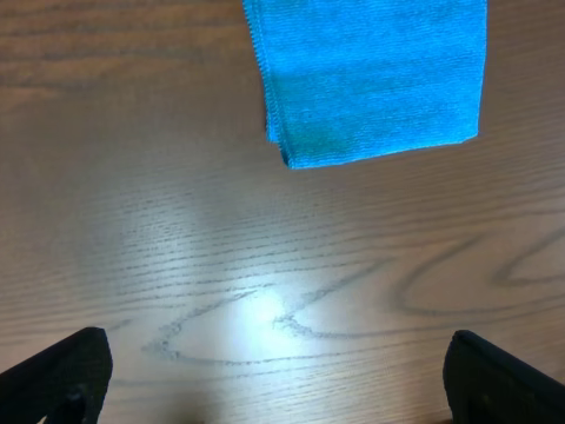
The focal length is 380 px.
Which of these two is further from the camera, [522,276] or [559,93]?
[522,276]

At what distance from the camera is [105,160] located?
0.888 feet

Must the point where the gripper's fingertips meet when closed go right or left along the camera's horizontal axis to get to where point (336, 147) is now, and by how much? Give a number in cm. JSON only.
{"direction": "right", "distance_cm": 3.8}

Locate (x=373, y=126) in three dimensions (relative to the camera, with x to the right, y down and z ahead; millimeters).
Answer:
(61, -57, 257)

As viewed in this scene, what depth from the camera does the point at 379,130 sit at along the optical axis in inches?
10.15

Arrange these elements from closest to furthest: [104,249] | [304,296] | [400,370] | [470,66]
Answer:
1. [470,66]
2. [104,249]
3. [304,296]
4. [400,370]

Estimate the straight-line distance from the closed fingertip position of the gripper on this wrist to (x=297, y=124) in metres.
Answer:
0.182

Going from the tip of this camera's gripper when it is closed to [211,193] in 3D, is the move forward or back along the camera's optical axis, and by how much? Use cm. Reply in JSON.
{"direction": "forward", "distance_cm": 19.3}

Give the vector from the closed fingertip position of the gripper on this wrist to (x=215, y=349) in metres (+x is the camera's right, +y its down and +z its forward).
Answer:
(-0.055, 0.086, 0.238)

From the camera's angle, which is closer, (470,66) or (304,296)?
(470,66)

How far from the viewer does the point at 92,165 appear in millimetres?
271

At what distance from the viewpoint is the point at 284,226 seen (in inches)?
11.95

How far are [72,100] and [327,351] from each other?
0.946 feet

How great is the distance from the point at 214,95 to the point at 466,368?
0.232 m

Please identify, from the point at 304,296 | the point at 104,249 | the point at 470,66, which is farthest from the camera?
the point at 304,296

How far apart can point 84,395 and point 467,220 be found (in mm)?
309

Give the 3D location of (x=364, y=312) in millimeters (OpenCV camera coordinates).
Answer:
(72, 89, 338)

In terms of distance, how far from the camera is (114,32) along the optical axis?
0.805 ft

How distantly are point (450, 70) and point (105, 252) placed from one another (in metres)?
0.281

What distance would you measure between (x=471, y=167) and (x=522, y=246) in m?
0.092

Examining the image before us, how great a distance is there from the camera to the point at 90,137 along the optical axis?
10.41 inches

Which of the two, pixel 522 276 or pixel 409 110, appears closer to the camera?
pixel 409 110

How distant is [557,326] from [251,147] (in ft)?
1.106

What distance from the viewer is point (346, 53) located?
25.1cm

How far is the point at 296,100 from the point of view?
0.251 m

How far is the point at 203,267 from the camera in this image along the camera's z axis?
0.307 m

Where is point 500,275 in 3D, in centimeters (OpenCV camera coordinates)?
(19.3, 5.6, 34.0)
